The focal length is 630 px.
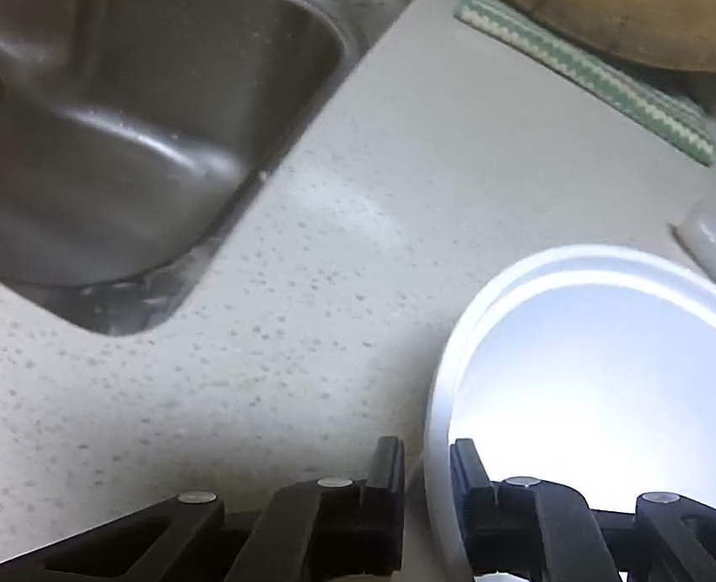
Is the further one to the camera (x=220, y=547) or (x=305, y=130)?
(x=305, y=130)

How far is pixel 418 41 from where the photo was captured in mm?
400

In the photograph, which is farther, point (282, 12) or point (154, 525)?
point (282, 12)

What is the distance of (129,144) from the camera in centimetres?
53.7

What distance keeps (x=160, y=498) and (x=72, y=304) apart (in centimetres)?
7.6

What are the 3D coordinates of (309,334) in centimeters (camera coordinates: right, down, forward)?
(-1.7, 1.5, 22.2)

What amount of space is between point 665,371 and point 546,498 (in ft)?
0.397

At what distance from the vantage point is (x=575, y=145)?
380 mm

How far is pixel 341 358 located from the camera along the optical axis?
22.1 cm

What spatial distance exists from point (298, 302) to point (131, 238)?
1.069 feet

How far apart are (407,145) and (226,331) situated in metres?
0.153

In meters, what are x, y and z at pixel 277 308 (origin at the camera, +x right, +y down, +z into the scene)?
(-0.029, 0.006, 0.225)

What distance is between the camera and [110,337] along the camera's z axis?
0.638ft

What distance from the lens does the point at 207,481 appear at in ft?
0.579

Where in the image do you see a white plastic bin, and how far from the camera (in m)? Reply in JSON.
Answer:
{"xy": [654, 403], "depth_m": 0.196}

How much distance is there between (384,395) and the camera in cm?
21.7

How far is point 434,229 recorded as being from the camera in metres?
0.280
